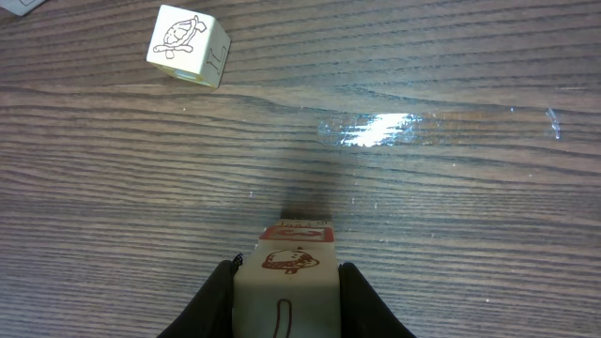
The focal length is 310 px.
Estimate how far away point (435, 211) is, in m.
0.17
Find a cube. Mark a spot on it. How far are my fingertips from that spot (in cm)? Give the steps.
Where the fingertips would meet: at (297, 279), depth ≈ 9.5 cm
Cube: at (189, 48), depth ≈ 15.4 cm
Ahead = object depth - fingertip depth = 15.4 - 9.5 = 5.9 cm
Right of the fingertips ≈ -5.5 cm
Down from the fingertips ≈ -9.6 cm
Straight-line distance = √(ahead² + right² + down²) = √(5.9² + (-5.5)² + (-9.6)²) = 12.5 cm
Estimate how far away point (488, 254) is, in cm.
16.8
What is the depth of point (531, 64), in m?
0.17
